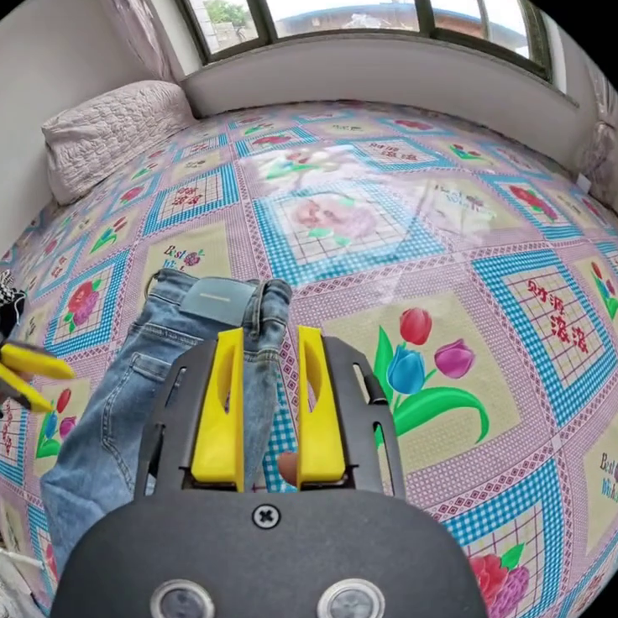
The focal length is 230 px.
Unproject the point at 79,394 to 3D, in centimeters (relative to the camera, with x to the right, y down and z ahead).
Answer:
(-32.0, 11.2, 21.1)

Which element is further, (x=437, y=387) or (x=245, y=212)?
(x=245, y=212)

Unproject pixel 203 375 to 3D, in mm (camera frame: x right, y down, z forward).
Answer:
(-40, 25, 80)

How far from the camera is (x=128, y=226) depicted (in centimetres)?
44.2

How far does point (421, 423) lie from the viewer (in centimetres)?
17.7

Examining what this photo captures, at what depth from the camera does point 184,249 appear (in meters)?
0.343

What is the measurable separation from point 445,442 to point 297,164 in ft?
1.777

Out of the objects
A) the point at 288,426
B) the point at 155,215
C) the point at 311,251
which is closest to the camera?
the point at 288,426

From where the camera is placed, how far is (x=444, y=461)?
15.6cm

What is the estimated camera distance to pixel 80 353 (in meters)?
0.251

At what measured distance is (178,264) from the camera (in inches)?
12.80

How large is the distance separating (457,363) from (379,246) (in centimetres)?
17.0

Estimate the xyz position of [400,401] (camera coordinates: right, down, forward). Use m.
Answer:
(0.083, 0.079, 0.190)

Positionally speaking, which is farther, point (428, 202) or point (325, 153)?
point (325, 153)

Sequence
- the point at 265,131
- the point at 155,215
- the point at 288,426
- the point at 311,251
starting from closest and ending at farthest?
the point at 288,426
the point at 311,251
the point at 155,215
the point at 265,131

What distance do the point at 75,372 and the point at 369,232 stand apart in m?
0.482

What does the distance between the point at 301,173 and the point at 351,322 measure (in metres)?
0.357

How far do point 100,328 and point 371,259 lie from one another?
41.2cm

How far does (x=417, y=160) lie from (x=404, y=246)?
0.320m

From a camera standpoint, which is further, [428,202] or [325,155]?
[325,155]

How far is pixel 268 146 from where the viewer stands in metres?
0.574

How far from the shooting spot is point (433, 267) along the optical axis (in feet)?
0.888

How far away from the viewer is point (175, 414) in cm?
6.4
